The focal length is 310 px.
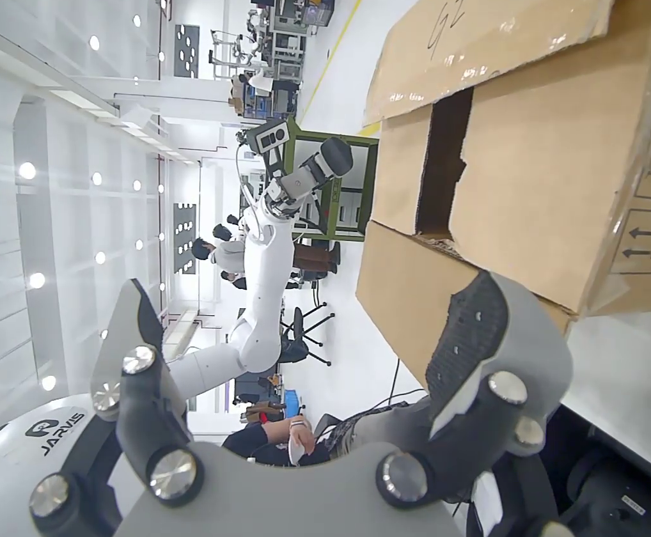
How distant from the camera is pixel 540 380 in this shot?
0.239ft

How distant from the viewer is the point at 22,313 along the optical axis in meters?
3.417

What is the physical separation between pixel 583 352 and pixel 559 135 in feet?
0.838

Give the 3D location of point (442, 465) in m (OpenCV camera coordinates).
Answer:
(0.023, 0.039, 0.059)

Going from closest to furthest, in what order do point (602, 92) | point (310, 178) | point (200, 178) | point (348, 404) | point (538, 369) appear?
1. point (538, 369)
2. point (602, 92)
3. point (310, 178)
4. point (348, 404)
5. point (200, 178)

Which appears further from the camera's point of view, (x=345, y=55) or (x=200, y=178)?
(x=200, y=178)

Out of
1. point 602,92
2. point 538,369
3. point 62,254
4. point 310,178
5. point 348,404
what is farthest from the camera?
point 62,254

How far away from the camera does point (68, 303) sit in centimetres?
408.2

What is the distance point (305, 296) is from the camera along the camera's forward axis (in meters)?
4.365

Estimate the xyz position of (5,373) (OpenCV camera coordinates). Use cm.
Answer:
(-388.9, 128.7, 321.2)

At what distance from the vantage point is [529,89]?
17.5cm

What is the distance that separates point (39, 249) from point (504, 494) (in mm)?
5214

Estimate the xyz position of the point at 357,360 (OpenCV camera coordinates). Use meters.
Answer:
(0.256, 0.803, 2.637)

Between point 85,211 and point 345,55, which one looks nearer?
point 345,55

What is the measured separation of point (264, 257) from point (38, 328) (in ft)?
16.334

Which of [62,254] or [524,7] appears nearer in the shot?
[524,7]

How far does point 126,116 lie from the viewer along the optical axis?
4.726 meters

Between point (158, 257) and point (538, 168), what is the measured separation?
7201mm

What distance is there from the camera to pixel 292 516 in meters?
0.051

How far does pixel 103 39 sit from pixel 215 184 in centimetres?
293.4

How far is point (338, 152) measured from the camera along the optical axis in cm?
46.8

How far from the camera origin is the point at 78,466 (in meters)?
0.064

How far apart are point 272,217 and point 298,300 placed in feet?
13.099
